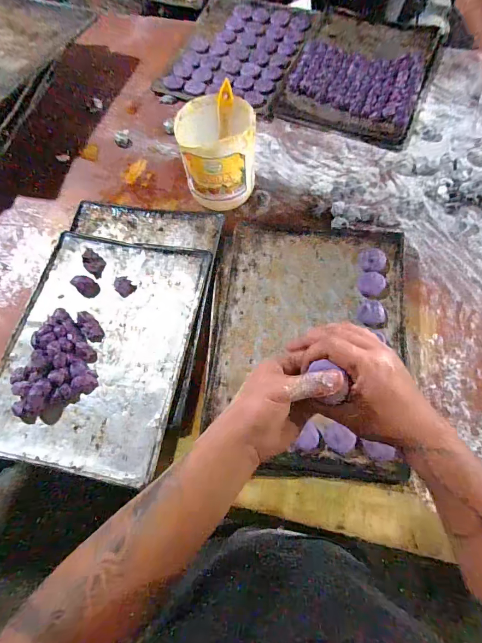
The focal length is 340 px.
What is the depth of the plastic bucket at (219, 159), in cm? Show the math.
Edges: (215, 93), (215, 211)
Physical size ≈ 24.0 cm
Size in the image = 211 − 93 = 118 px
Distance from the camera = focal length × physical size ÷ size in the image = 340 × 24.0 ÷ 118 = 69.2 cm
